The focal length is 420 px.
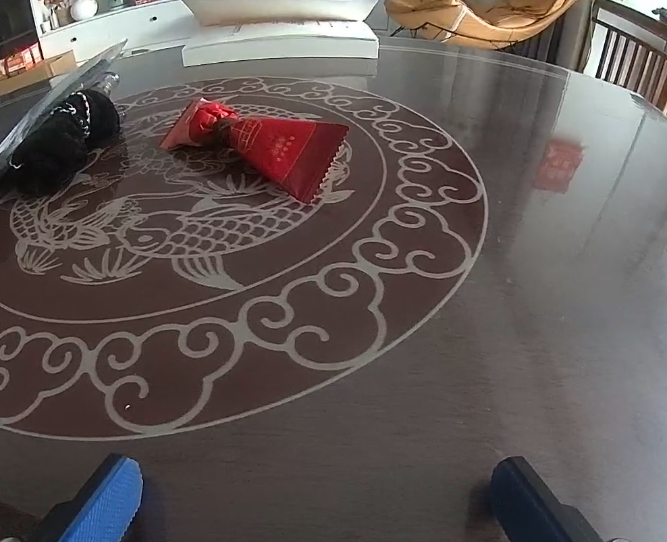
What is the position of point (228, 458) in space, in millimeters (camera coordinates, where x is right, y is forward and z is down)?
(-28, 100, 49)

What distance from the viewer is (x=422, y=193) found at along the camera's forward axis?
0.634 ft

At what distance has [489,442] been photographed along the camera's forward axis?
105 mm

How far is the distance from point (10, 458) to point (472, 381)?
5.88 inches

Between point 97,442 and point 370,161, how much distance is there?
179 millimetres

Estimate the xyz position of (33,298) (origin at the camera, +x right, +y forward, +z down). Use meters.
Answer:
(-0.124, 0.139, 0.006)

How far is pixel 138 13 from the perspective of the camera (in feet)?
6.703

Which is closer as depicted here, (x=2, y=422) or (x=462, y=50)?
(x=2, y=422)

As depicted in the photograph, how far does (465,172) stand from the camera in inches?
8.36

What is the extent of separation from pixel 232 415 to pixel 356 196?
115 millimetres

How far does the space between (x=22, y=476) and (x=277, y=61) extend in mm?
378

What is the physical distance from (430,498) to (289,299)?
0.079m

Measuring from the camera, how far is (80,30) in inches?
78.10

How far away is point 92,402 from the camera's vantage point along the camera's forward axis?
108 mm

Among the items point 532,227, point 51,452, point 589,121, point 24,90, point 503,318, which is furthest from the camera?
point 24,90

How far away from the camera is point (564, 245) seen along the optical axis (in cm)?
17.4

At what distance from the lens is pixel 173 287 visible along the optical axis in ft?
0.473

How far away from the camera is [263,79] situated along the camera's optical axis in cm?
31.8

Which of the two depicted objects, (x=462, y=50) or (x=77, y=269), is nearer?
(x=77, y=269)

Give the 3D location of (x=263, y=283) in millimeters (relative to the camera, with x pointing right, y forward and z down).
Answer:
(-25, 146, 4)

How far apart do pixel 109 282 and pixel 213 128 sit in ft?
0.343

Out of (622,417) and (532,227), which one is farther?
(532,227)

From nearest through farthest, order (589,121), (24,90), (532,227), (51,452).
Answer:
(51,452), (532,227), (589,121), (24,90)
